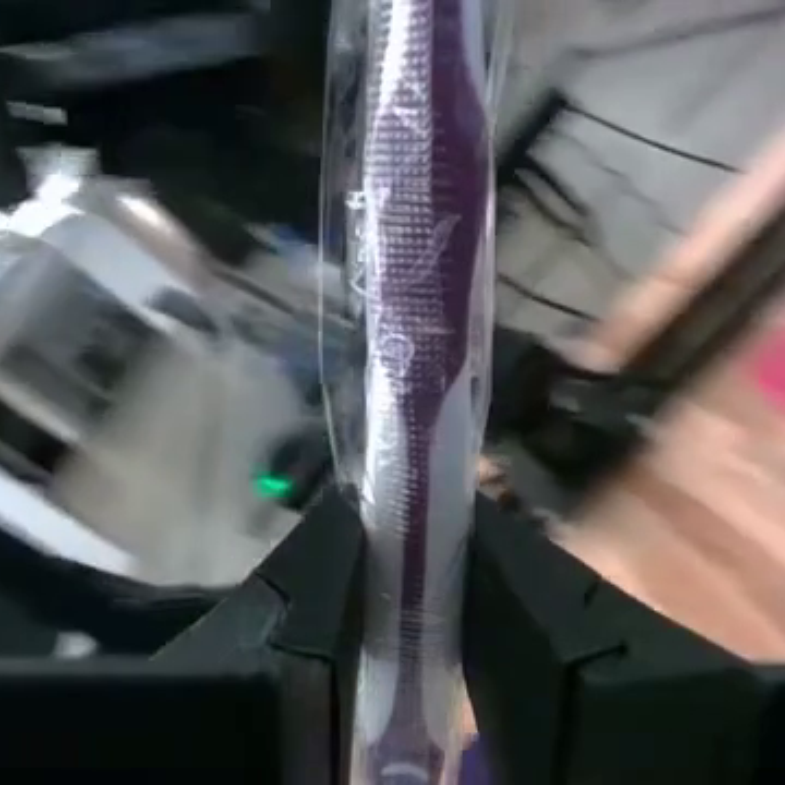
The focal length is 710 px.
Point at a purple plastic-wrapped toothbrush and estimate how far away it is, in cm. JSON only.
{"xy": [424, 171], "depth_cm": 8.5}
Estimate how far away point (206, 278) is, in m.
4.850
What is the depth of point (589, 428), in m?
0.592
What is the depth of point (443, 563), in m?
0.091
